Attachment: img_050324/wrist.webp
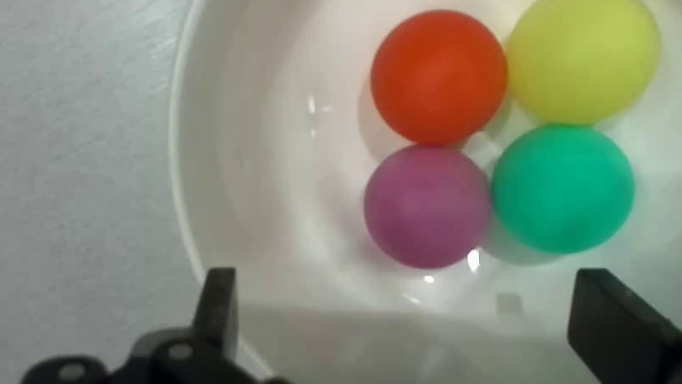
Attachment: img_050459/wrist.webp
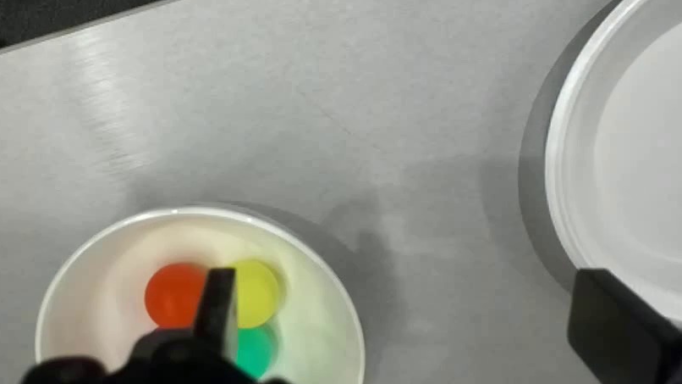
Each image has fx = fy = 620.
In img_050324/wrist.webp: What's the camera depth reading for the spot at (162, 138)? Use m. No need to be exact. Somewhere near 0.23 metres.
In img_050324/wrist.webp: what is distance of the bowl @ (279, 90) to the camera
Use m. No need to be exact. 0.19 metres, roughly.
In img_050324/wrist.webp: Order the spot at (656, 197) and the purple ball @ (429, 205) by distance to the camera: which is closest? Should be the purple ball @ (429, 205).
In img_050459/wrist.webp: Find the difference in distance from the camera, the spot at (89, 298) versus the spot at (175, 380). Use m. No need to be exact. Looks like 0.24 metres.
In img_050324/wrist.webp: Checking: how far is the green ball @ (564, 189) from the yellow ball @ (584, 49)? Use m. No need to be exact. Roughly 0.04 metres in a straight line.
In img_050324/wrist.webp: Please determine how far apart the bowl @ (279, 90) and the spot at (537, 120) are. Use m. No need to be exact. It's about 0.08 metres.
